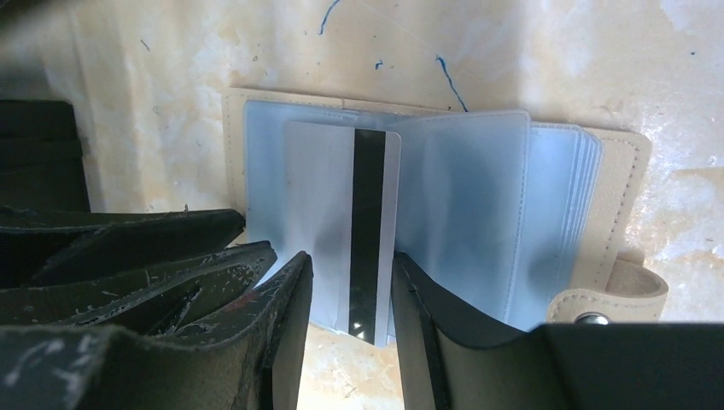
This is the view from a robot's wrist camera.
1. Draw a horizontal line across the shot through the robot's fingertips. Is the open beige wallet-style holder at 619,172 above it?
yes
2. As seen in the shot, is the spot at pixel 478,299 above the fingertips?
no
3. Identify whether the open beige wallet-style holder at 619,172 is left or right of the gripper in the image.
right
